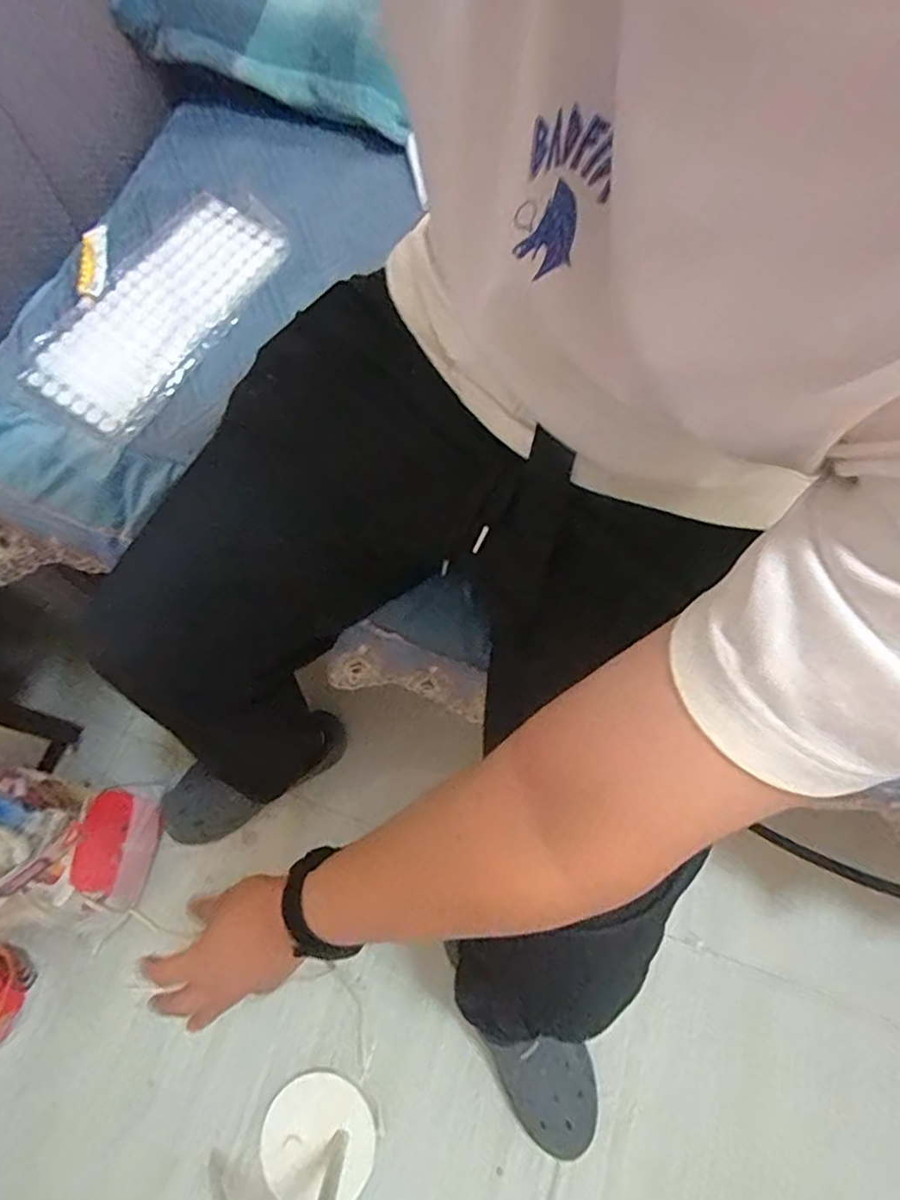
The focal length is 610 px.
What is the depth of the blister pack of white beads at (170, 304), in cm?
62.5
